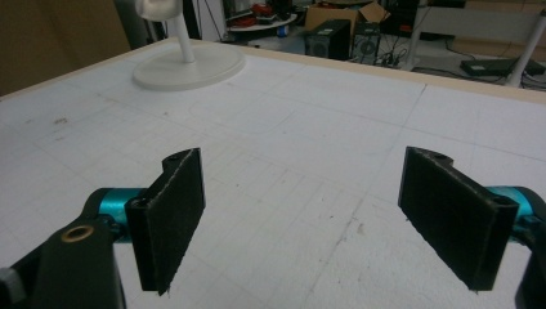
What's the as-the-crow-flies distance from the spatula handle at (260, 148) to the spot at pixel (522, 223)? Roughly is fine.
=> Not in view
Does the camera see the spot at pixel (161, 153) at a greater distance than the spot at pixel (393, 65)?
=> No
Find the white gridded table. Give the pixel, then the depth in mm.
=> (309, 116), 363 mm
